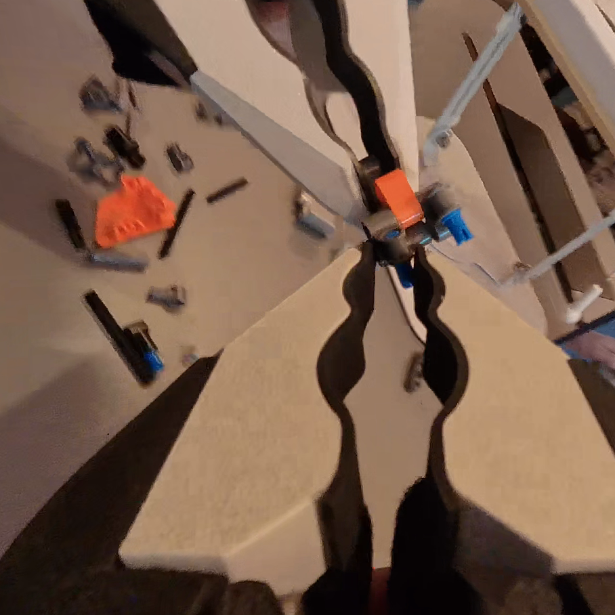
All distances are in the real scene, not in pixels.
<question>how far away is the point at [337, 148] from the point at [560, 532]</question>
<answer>Roughly 0.111 m</answer>
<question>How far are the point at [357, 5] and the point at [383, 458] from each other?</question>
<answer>Roughly 0.220 m</answer>
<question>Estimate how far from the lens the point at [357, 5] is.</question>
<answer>Roughly 0.143 m</answer>
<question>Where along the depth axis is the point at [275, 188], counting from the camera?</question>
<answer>Roughly 0.344 m</answer>
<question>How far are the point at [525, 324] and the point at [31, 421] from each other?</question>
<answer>Roughly 0.187 m</answer>
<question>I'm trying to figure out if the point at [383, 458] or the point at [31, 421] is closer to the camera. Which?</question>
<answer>The point at [31, 421]</answer>
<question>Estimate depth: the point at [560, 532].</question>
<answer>Roughly 0.062 m</answer>
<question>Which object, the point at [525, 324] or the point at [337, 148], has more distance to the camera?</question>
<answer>The point at [337, 148]</answer>
